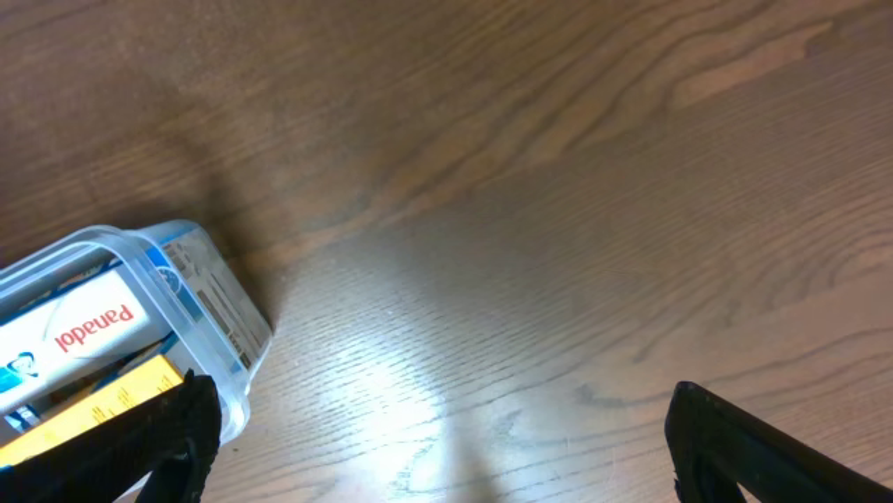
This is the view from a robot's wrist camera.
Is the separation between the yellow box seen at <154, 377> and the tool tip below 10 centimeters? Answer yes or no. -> No.
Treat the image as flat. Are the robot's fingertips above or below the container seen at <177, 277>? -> Below.
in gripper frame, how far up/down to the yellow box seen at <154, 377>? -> 9.6 centimeters down.
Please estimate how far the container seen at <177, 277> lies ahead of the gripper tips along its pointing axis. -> Approx. 14.8 centimeters.
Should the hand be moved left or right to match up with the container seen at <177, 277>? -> Left.
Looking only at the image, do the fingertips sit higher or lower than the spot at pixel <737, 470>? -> Higher.
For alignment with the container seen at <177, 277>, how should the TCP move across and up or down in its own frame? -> 14.8 centimeters left, 4.6 centimeters down.
